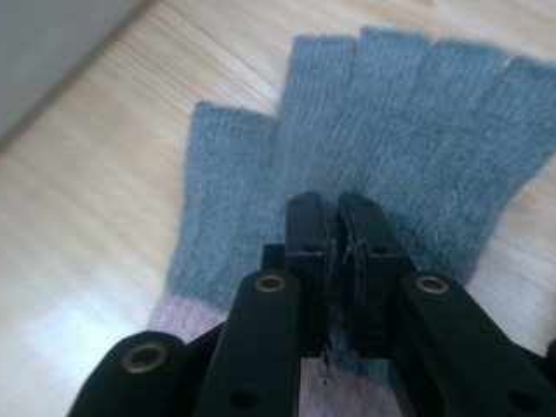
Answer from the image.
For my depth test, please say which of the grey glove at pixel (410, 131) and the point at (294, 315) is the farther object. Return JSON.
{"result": "grey glove at pixel (410, 131)"}

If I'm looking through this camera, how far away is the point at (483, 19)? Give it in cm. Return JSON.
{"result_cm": 15.5}

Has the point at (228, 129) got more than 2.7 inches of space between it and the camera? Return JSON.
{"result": true}

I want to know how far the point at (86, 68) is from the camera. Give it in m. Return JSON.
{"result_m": 0.165}

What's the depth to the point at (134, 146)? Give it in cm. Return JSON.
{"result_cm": 15.1}

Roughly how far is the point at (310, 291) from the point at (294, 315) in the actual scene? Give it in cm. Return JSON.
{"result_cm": 1.4}

